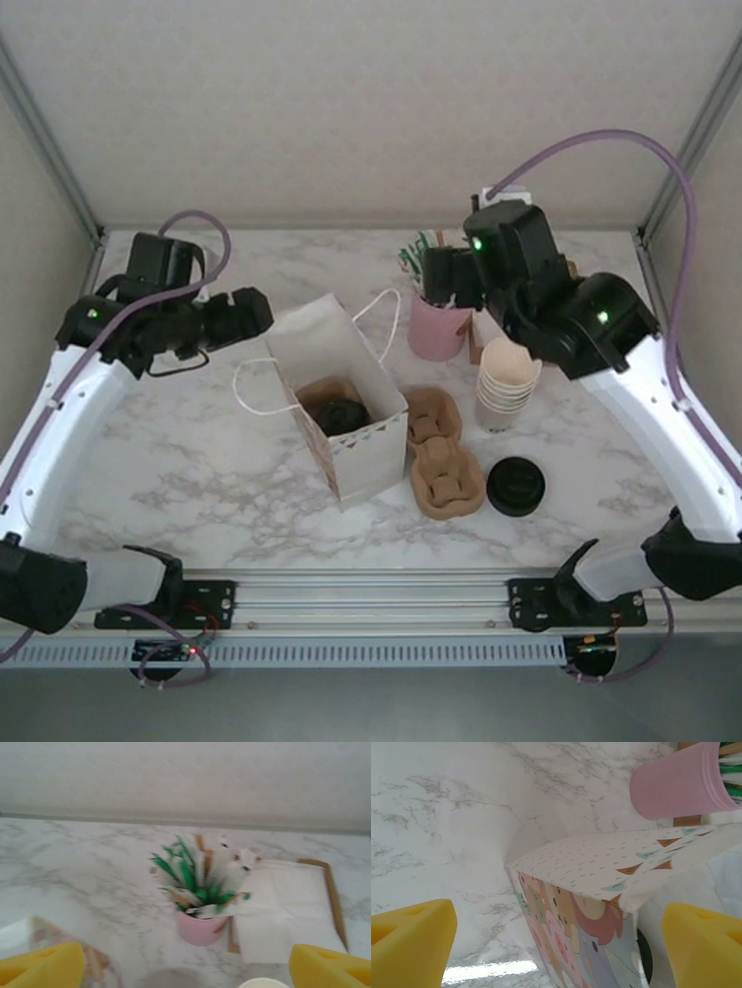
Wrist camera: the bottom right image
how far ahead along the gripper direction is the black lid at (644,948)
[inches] 4 inches
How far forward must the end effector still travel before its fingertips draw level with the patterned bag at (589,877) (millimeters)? 56 millimeters
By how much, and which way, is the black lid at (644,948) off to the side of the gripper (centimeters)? 9 centimeters right
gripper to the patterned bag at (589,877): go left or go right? right
